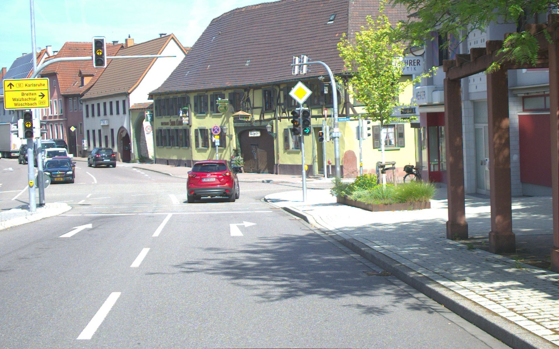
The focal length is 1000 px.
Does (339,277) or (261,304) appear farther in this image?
(339,277)

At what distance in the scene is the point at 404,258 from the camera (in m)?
14.5

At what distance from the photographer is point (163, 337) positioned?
853 cm

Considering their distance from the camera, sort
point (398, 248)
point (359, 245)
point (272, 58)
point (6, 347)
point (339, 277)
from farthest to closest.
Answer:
point (272, 58)
point (359, 245)
point (398, 248)
point (339, 277)
point (6, 347)

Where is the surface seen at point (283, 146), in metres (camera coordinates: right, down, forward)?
(0.37, -1.65, 68.64)

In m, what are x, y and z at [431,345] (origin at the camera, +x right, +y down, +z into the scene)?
(1.28, 1.45, 8.34)

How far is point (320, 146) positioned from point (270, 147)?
638 cm

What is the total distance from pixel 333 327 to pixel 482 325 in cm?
141

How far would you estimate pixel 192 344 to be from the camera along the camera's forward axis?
27.2ft

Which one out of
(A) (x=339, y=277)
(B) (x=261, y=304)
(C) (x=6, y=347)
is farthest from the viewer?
(A) (x=339, y=277)

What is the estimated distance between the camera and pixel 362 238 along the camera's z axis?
61.1 ft

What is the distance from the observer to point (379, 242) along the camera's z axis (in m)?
17.2

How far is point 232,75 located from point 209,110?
3.43 m

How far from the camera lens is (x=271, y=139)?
226ft

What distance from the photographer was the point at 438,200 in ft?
84.8

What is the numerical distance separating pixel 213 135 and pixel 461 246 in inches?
2395

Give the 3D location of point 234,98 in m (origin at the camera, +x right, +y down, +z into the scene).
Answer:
(-3.11, -5.15, 71.36)

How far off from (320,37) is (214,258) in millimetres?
52088

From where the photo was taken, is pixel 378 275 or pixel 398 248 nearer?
pixel 378 275

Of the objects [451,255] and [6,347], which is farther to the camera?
[451,255]

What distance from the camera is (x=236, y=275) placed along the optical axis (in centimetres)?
1346

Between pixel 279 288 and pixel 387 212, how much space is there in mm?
12955

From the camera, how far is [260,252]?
16.8 meters
